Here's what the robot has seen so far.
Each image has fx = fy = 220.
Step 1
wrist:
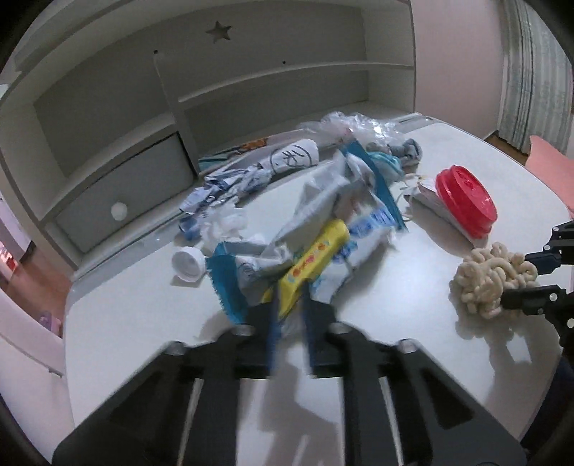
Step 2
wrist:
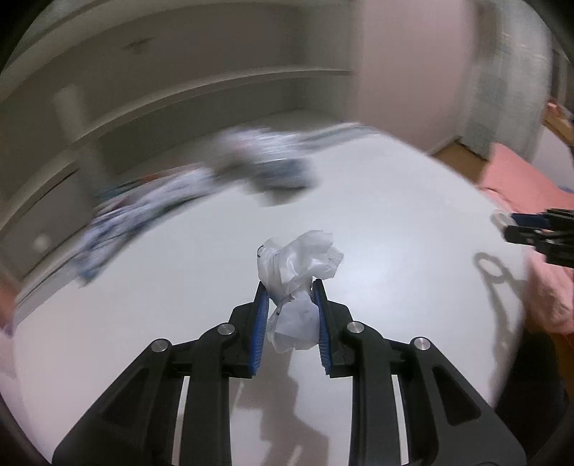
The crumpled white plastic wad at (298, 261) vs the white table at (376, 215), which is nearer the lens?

The crumpled white plastic wad

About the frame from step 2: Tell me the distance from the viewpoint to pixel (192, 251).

204 millimeters

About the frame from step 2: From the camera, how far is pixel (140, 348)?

133 millimeters

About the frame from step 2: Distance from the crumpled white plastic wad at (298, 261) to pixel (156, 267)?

159 millimeters

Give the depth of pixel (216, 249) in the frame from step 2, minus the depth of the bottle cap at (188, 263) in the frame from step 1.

31 millimeters

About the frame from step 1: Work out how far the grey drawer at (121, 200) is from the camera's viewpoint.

234 millimeters

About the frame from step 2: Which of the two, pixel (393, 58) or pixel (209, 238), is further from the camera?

Pixel (393, 58)

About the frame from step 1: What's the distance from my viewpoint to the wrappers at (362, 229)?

145 millimeters

